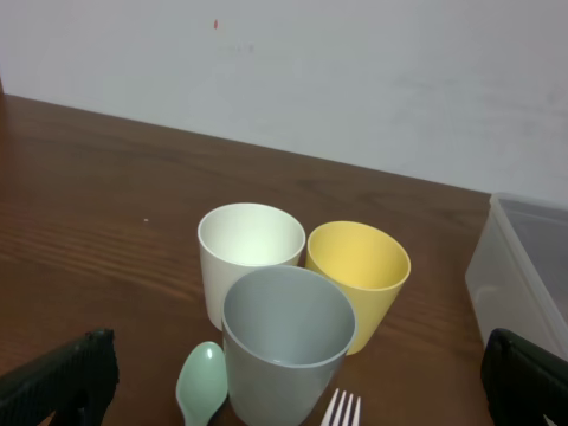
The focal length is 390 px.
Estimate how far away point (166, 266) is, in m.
0.353
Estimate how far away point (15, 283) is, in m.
0.308
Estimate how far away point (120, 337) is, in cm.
28.2
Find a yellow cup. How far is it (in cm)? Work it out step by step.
Location: (356, 255)
Opposite edges: (337, 221), (383, 315)
Span in pixels = √((383 - 337)² + (315 - 221)²) = 105 px
Physical span ≈ 8.0 cm
Distance from the camera = focal length · physical span / span in pixels = 390 · 8.0 / 105 = 29.7 cm
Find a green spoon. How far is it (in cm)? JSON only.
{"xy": [201, 383], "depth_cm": 25.5}
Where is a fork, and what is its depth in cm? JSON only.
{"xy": [330, 408], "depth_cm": 25.8}
